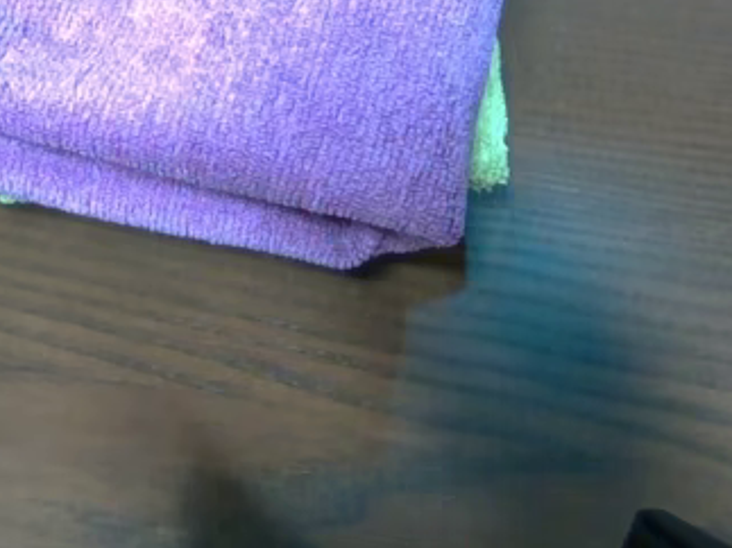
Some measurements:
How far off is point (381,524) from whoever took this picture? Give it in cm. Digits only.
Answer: 17.4
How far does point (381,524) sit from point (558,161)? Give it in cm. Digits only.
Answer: 11.8
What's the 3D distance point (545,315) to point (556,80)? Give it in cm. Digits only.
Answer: 8.3
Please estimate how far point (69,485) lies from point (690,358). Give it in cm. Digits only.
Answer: 16.0
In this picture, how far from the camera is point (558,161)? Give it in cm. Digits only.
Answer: 22.7
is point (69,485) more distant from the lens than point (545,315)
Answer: Nope
